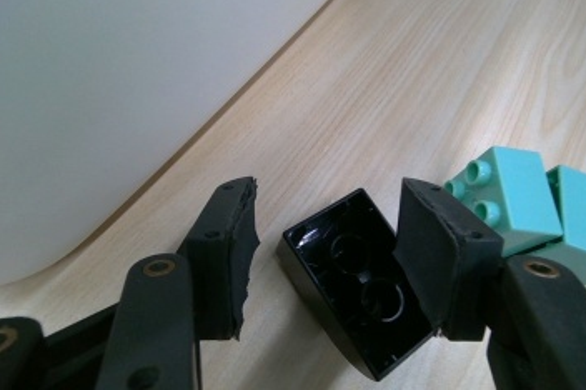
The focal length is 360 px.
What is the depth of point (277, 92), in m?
0.159
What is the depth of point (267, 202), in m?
0.137
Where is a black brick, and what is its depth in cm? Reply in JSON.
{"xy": [353, 282], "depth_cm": 9.7}
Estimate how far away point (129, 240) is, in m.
0.122
